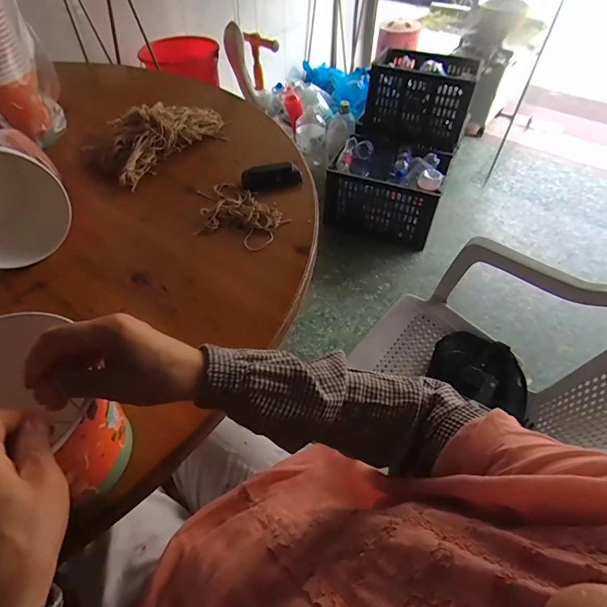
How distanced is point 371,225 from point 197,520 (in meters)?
1.462

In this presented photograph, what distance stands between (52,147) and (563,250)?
6.322ft

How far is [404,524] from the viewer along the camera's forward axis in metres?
0.272

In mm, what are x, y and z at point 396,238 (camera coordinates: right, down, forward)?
(418, -290, 1759)

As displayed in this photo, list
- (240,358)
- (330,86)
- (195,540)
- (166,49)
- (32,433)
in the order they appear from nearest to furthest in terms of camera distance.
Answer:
(32,433), (240,358), (195,540), (166,49), (330,86)

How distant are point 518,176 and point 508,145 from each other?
274mm

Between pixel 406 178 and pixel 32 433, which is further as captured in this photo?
pixel 406 178

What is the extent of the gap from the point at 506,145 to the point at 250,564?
101.23 inches

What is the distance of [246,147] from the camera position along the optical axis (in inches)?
32.08

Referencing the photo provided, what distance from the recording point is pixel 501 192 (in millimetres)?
2051

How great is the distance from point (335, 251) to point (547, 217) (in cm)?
106.9

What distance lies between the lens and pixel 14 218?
2.003 feet

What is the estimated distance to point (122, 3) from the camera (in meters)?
1.226

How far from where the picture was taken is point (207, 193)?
2.328 feet

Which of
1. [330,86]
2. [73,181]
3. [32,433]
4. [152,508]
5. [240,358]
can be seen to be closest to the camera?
[32,433]

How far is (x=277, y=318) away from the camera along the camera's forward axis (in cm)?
53.5

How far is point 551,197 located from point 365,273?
1.131 metres

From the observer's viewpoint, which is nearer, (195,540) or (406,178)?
(195,540)

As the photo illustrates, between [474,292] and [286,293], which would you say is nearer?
[286,293]

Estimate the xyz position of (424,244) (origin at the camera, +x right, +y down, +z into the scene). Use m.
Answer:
(0.538, -0.259, 1.744)

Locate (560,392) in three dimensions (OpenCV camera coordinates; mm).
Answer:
(511, 178, 767)

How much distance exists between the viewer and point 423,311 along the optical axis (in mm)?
973

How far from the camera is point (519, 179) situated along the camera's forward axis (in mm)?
2121
